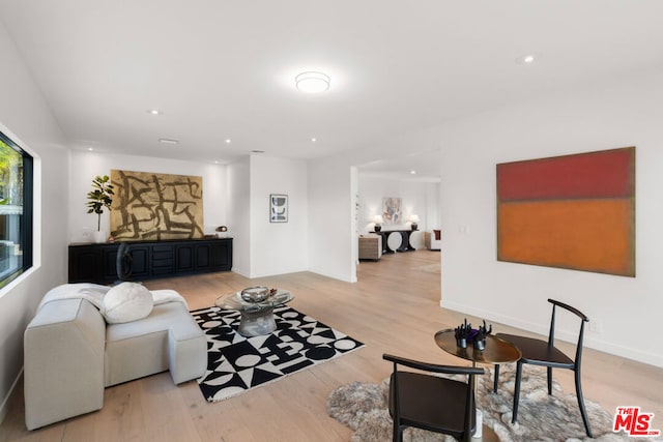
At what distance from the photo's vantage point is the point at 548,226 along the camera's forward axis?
330cm

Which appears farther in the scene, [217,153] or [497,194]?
[217,153]

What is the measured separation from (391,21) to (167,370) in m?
3.33

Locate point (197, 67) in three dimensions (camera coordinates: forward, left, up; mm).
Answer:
(2672, 1200, 1371)

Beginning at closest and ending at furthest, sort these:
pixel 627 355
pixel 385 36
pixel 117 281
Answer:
pixel 385 36 < pixel 627 355 < pixel 117 281

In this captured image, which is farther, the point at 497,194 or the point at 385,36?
the point at 497,194

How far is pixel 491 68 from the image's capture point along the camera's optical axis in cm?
271

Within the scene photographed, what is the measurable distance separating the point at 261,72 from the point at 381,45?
1132 mm

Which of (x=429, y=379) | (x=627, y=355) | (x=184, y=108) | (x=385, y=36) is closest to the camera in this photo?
(x=429, y=379)

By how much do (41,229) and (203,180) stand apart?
4104mm

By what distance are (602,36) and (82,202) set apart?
7941mm

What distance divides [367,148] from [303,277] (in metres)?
3.01

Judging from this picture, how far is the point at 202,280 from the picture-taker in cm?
627

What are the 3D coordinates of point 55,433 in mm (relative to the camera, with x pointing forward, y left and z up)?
(1905, 1760, -1354)

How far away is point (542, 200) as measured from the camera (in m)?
3.34

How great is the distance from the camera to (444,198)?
4.31 meters

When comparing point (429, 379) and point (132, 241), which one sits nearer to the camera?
point (429, 379)

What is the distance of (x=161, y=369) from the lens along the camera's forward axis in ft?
8.57

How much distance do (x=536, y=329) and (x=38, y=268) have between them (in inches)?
216

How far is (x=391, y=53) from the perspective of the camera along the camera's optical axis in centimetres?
244

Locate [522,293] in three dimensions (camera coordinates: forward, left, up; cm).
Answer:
(353, -226, -86)

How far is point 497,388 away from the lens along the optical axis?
2.29 m

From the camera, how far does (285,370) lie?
2.67 metres
